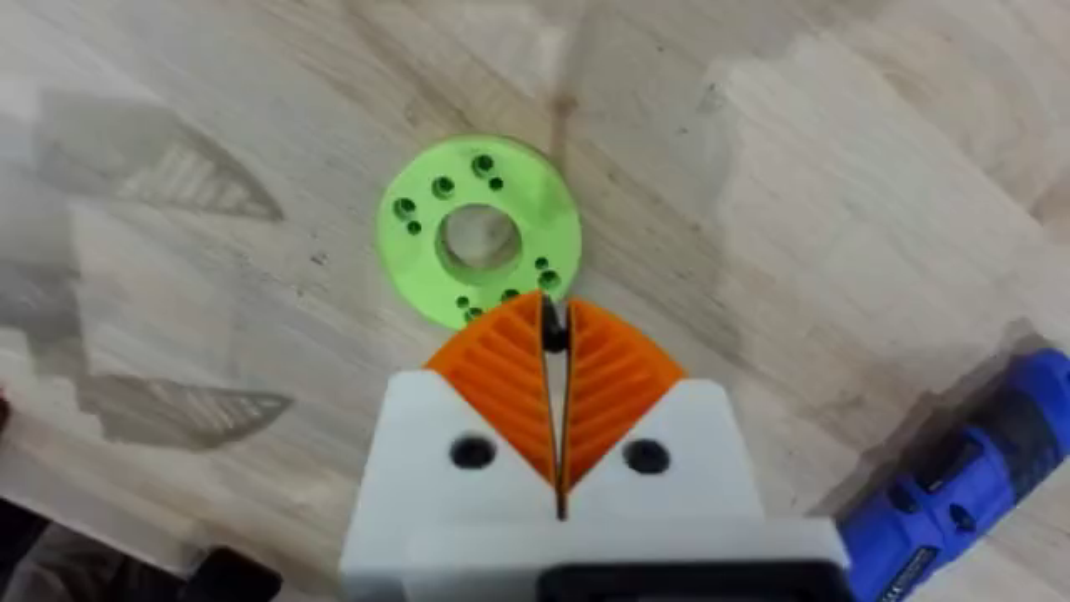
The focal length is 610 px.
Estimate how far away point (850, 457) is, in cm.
33.4
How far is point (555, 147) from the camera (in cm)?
26.4
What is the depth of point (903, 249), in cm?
28.3
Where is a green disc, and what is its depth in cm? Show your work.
Pixel: (477, 169)
Edges: (380, 254), (572, 199)
Span in pixels = √((572 − 380)² + (254 − 199)²) = 200 px
Actual span ≈ 8.7 cm
Distance from the camera = focal length × actual span / span in pixels = 610 × 8.7 / 200 = 26.5 cm
